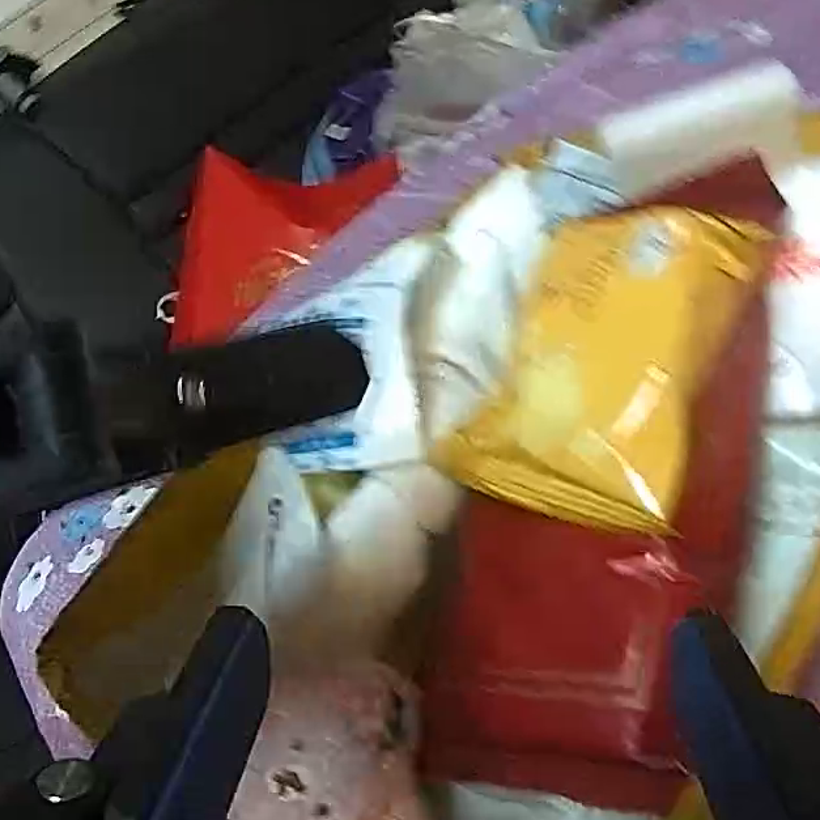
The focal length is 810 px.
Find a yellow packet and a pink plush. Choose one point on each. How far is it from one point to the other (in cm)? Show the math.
Yellow packet: at (633, 297), depth ≈ 15.9 cm
Pink plush: at (328, 798), depth ≈ 14.8 cm
Gap in the image plane ≈ 11.8 cm
Depth gap = 15.9 − 14.8 = 1.1 cm
Distance = √(gap in the image plane² + depth gap²) = √(11.8² + 1.1²) = 11.9 cm
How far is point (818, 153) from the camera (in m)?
0.259
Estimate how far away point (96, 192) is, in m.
0.992
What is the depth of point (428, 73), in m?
0.941
